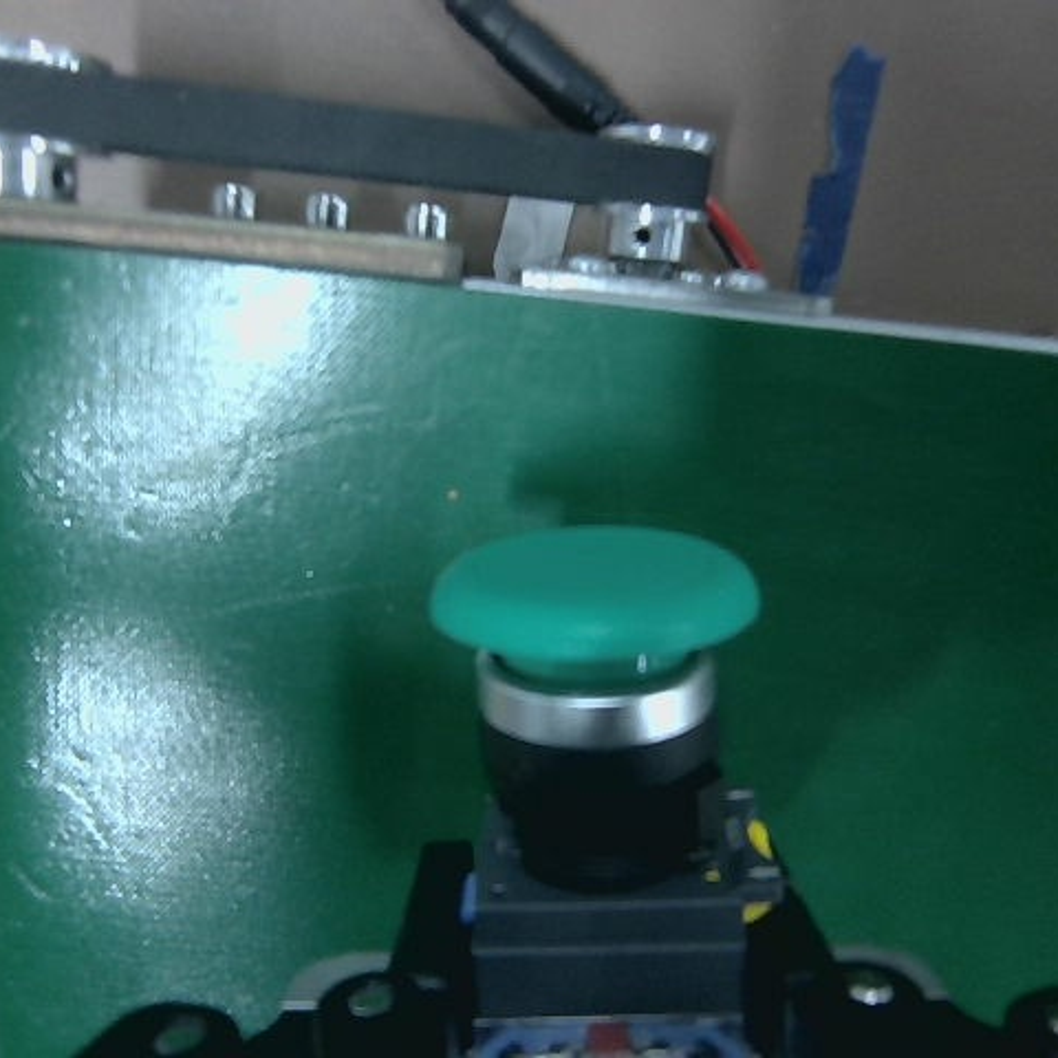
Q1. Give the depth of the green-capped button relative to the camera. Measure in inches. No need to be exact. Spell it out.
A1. Five inches.

